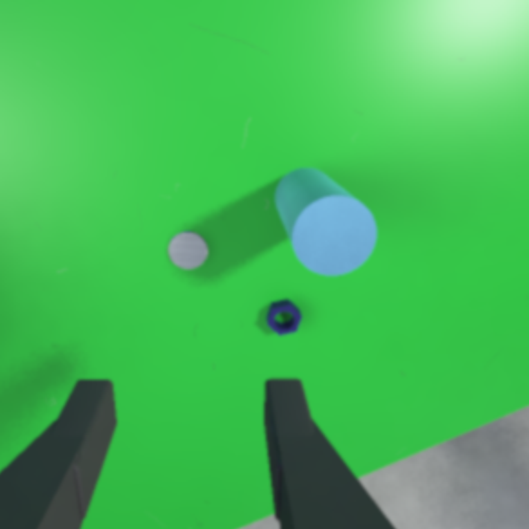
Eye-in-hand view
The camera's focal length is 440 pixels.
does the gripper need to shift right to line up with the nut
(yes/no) Yes.
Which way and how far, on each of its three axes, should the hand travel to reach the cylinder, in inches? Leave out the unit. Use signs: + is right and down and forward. (+2, -1, +2)
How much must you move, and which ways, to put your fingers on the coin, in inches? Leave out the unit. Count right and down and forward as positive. (+0, +0, +5)
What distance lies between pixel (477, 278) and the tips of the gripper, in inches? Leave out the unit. 7
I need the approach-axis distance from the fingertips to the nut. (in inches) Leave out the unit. 4
